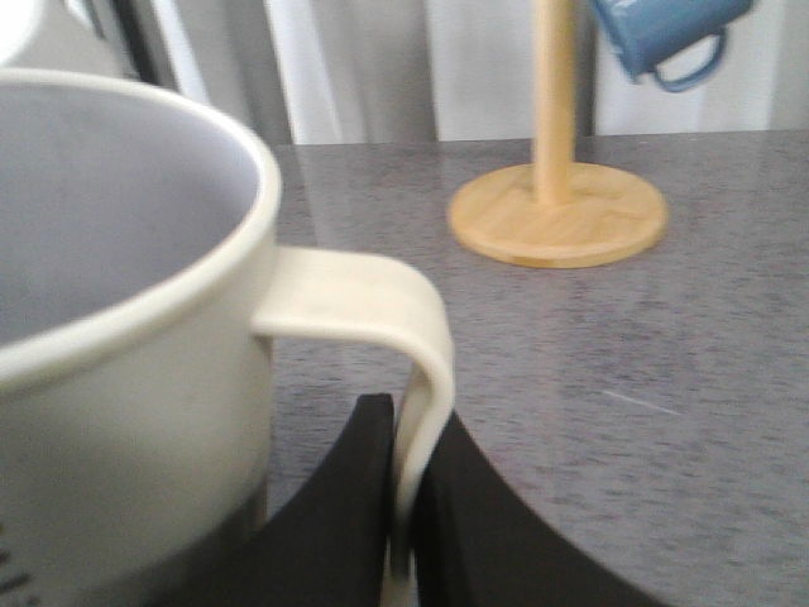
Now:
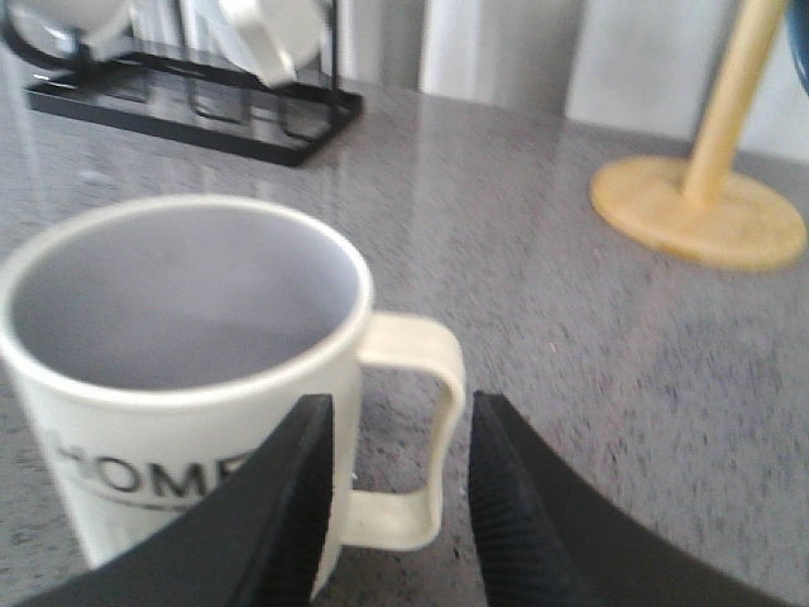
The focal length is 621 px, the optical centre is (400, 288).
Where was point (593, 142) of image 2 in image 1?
[461, 161]
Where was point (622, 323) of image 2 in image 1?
[466, 352]
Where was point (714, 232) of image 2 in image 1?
[567, 232]
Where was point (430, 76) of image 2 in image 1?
[300, 129]
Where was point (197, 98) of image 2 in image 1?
hidden
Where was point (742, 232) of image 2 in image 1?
[596, 226]
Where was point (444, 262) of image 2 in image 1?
hidden
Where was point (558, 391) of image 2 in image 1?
hidden
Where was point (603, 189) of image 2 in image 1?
[460, 210]
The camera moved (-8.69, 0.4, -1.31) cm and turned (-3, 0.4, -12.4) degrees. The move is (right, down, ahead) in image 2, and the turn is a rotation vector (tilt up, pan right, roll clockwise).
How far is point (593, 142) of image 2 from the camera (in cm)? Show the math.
In image 1: (461, 161)
Lens distortion: small
Corrected for the turn = (461, 161) rotated by (3, -0.4, 12.4) degrees = (487, 143)
Disparity in x = 487 - 593 = -106 px
Pixels from centre = 487 - 400 = 87 px
Depth = (focal length × move right - pixels from centre × move ahead) / disparity = (621 × (-8.69) - 87 × (-1.31)) / (-106) = (-5396.49 - (-113.97)) / (-106) = -5282.52 / (-106) = 49.8 cm
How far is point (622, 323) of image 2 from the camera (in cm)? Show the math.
In image 1: (466, 352)
Lens distortion: small
Corrected for the turn = (466, 352) rotated by (3, -0.4, 12.4) degrees = (450, 332)
Disparity in x = 450 - 622 = -172 px
Pixels from centre = 450 - 400 = 50 px
Depth = (focal length × move right - pixels from centre × move ahead) / disparity = (621 × (-8.69) - 50 × (-1.31)) / (-172) = (-5396.49 - (-65.5)) / (-172) = -5330.99 / (-172) = 31.0 cm
